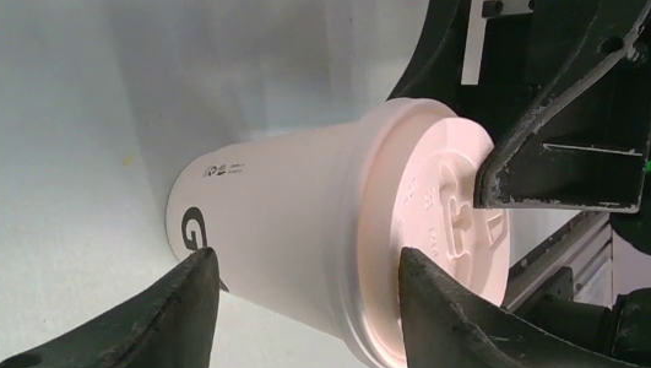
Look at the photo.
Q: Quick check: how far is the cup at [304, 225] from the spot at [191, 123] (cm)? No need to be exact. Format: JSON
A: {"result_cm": 10}
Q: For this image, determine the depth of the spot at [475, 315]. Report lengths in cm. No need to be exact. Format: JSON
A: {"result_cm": 9}
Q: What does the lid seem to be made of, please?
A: Probably plastic
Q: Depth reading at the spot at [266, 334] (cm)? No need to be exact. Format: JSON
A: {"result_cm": 27}
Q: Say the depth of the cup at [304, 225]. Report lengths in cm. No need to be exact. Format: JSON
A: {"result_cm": 16}
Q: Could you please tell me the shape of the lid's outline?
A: Round
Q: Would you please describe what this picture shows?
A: A pale, lidded disposable cup with a dark letter G printed on it lies on its side on a light surface, with black gripper parts around it.
